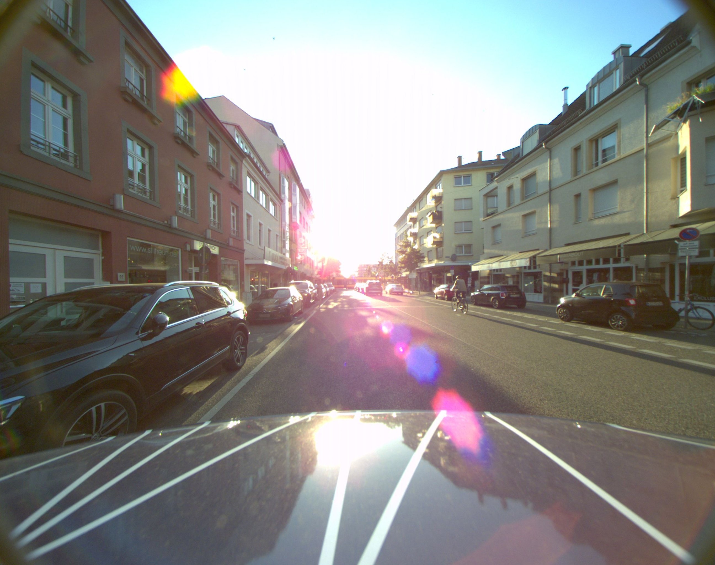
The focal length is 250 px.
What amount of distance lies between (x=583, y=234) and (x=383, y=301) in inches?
513

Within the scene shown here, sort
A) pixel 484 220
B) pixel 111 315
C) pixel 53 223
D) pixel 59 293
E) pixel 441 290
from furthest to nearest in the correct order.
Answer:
pixel 484 220, pixel 441 290, pixel 59 293, pixel 53 223, pixel 111 315

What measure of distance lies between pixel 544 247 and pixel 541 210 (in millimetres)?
2567

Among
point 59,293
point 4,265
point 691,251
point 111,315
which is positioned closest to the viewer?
point 111,315

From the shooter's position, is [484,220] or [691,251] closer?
[691,251]

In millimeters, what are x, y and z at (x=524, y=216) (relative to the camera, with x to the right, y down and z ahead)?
(12394, -5123, 18825)

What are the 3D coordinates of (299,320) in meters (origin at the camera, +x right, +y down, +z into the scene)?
(-2.76, 1.63, 11.73)

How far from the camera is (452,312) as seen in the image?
13.3 meters

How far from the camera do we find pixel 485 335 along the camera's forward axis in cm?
780

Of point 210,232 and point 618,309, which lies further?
point 210,232

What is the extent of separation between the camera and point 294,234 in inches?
1294

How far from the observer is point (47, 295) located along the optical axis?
5.85 m

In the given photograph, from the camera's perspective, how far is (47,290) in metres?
5.84

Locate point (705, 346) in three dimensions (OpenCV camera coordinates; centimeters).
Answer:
(890, 156, 644)

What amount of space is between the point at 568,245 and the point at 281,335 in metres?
17.1

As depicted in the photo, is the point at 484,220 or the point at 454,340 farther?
the point at 484,220

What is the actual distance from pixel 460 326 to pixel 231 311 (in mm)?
7614

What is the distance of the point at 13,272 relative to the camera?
527 cm

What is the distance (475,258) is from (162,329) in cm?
3472

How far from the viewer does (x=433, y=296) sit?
28.1 meters

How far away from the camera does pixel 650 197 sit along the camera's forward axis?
11.0 metres

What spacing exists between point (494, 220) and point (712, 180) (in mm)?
13709

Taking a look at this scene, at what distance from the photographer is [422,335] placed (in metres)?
7.70
